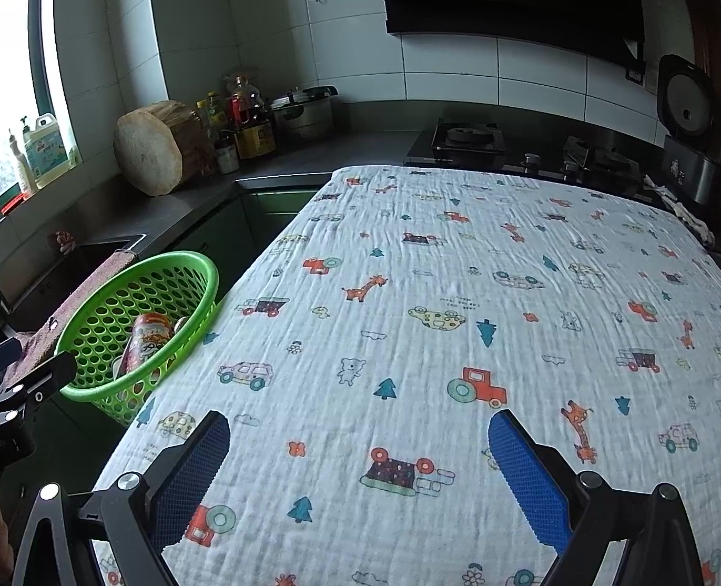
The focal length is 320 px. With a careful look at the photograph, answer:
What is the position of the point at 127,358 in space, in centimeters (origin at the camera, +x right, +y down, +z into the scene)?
(-31.0, 7.9, 34.3)

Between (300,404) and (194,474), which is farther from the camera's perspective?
(300,404)

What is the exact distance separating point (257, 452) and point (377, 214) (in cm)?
36.7

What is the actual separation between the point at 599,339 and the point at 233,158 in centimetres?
97.0

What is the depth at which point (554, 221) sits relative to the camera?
421mm

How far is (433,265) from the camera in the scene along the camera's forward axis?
0.35 metres

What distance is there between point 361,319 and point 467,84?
1039 millimetres

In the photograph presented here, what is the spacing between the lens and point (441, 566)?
0.13 meters

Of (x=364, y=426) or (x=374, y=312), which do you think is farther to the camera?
(x=374, y=312)

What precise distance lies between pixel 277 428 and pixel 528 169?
787mm

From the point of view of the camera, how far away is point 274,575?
0.424ft

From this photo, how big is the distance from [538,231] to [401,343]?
0.28m

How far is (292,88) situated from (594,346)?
1.29 metres

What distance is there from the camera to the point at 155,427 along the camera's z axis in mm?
216

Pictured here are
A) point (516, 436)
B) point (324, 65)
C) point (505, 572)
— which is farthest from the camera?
point (324, 65)

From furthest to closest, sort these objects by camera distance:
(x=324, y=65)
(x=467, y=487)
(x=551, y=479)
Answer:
(x=324, y=65) > (x=467, y=487) > (x=551, y=479)

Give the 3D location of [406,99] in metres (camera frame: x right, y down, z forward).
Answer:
(0.166, -0.701, 1.008)

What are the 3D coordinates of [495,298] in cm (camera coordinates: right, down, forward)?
(13.2, 0.4, 30.0)

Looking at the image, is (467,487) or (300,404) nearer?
(467,487)

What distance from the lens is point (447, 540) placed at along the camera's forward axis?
0.461ft

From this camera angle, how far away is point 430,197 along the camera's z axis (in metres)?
0.50

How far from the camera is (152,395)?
24.4cm

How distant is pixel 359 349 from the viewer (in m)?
0.27
